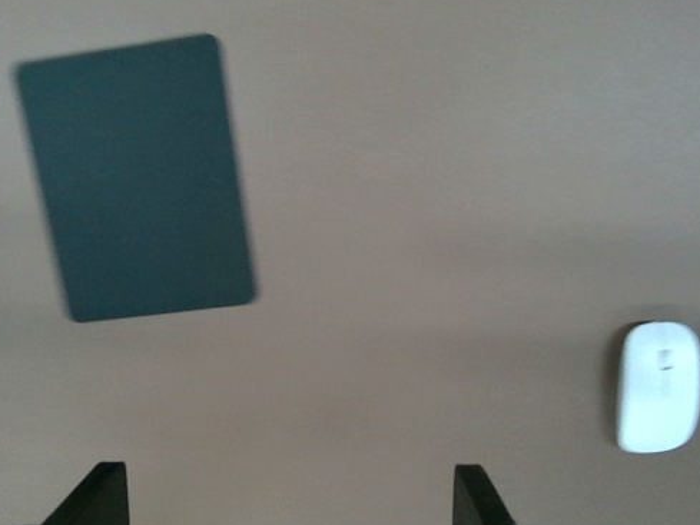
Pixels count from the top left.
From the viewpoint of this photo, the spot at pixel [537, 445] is 0.47 metres away.
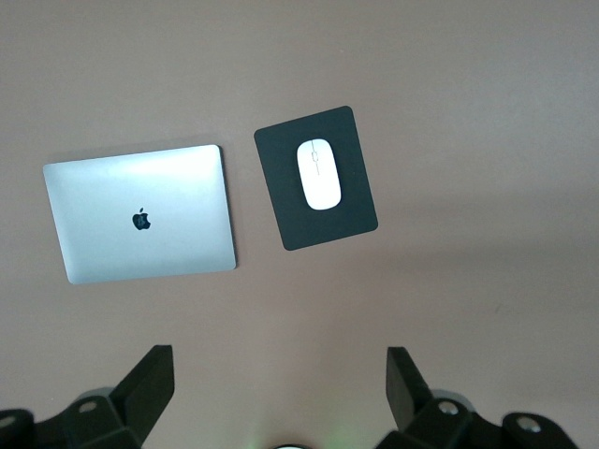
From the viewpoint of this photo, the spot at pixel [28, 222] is 0.63 metres away.
